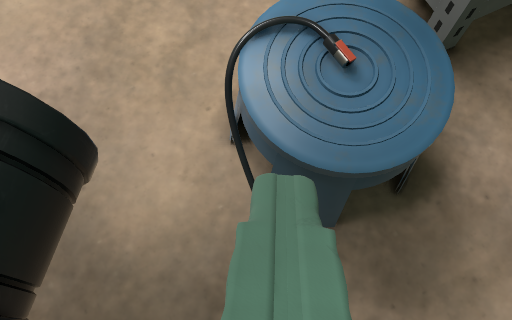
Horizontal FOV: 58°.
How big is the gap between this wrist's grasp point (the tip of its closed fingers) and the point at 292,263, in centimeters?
5.7

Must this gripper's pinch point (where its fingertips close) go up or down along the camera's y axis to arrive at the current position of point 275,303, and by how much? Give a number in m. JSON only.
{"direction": "down", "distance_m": 0.018}

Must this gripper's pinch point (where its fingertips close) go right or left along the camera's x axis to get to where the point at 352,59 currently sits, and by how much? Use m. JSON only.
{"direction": "right", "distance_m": 0.085}

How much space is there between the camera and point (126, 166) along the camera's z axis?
23.89 inches

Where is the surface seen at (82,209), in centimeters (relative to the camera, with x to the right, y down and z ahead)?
(-22.0, 6.3, 58.4)

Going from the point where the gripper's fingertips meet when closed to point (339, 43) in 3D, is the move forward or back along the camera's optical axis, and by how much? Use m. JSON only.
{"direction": "forward", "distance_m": 0.291}

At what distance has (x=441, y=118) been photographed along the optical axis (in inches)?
17.82

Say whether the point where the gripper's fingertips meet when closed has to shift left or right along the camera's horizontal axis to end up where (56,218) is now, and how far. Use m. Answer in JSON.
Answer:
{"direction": "left", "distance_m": 0.101}

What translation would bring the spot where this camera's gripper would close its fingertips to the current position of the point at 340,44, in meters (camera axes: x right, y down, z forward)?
(0.074, -0.128, 0.290)

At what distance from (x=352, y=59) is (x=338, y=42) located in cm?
2.3

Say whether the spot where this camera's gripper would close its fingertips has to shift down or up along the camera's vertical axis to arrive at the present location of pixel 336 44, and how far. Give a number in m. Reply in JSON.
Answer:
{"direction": "up", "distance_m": 0.128}

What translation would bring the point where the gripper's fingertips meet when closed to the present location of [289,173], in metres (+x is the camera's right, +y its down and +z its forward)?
(0.025, 0.001, 0.318)

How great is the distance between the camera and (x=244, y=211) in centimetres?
58.9

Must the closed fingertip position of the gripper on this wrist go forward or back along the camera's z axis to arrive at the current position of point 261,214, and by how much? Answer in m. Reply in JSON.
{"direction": "back", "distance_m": 0.034}

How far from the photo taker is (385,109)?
1.496ft

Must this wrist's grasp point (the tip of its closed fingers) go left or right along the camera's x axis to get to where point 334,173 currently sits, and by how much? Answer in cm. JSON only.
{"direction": "right", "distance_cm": 6.5}

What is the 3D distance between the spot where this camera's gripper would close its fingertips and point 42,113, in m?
0.109

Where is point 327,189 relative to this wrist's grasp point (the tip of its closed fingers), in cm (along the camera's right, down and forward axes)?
(6.6, 1.8, 31.9)

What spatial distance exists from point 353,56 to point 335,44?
22 mm
